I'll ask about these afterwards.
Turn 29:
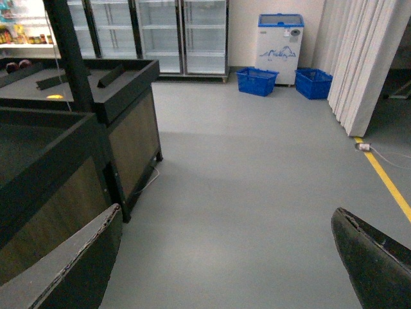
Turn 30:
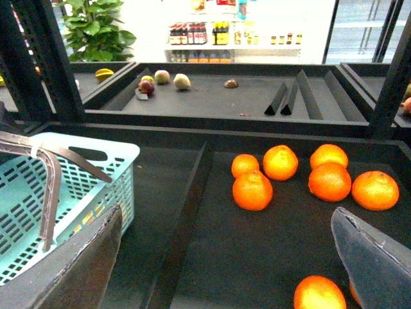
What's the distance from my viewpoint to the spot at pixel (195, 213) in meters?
0.626 m.
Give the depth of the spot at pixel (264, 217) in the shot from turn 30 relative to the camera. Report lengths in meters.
0.615 m.
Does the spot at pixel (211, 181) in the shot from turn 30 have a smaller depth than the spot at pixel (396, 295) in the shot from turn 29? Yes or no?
No.
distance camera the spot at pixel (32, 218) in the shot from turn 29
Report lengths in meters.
0.690 m.
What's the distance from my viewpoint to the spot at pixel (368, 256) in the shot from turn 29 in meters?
0.080 m.
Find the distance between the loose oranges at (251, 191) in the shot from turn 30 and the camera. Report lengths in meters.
0.603 m.
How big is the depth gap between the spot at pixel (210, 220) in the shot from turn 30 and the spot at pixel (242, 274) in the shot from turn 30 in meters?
0.112 m.
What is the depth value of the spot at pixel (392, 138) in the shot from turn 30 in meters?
0.775 m.
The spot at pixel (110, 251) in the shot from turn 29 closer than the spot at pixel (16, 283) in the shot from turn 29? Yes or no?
No.
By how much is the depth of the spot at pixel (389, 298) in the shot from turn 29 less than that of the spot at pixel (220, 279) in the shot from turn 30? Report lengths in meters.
0.425 m.
